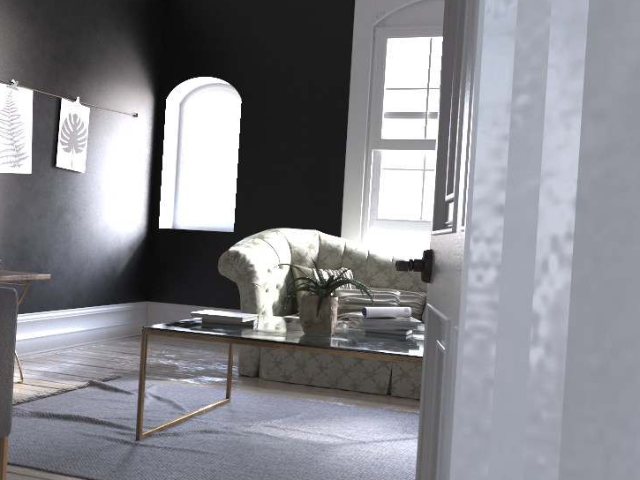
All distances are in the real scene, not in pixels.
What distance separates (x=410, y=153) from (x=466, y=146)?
5874 millimetres

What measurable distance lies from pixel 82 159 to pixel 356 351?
13.4ft

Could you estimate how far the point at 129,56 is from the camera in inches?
290

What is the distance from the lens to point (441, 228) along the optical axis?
68.9 inches

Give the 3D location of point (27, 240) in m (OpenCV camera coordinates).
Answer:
(-2.31, 0.00, 6.10)

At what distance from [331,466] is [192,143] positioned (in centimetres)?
522

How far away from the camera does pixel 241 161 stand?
7.64 meters

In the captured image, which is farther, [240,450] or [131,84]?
[131,84]

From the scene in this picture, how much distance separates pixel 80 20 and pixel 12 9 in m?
0.87

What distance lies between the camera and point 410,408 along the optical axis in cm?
503

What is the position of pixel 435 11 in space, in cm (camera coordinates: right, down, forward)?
(102, -203, 700)

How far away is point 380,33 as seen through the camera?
23.4ft

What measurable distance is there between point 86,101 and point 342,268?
8.73ft

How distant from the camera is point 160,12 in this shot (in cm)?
787

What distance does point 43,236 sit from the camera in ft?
20.6

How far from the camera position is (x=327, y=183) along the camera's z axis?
7.37 meters

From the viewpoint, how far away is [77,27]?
21.5 feet

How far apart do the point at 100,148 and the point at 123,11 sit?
1326 millimetres

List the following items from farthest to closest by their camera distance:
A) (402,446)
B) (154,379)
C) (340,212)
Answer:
(340,212) → (154,379) → (402,446)

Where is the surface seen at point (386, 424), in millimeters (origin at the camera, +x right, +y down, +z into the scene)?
(379, 1062, 4502)

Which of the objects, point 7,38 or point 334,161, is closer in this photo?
point 7,38

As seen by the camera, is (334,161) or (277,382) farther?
(334,161)

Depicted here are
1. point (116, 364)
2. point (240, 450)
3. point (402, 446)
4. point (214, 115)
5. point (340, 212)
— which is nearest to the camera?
point (240, 450)
